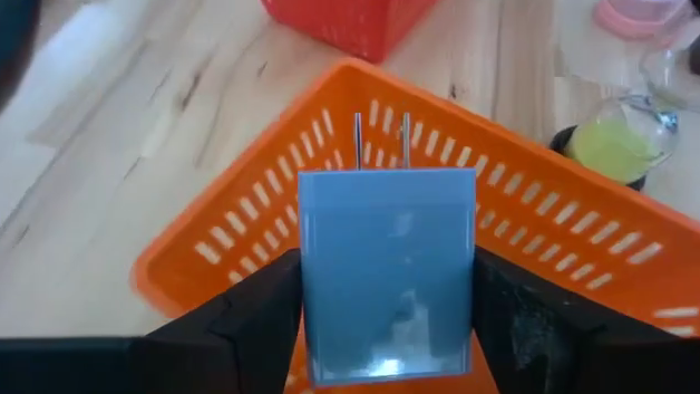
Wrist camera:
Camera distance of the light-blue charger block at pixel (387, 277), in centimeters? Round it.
9

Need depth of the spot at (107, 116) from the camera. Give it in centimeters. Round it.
21

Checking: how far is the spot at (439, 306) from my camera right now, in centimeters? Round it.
9

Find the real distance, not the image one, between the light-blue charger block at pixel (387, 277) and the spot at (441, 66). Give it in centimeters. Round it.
18

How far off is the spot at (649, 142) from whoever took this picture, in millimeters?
151

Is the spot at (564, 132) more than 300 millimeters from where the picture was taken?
No

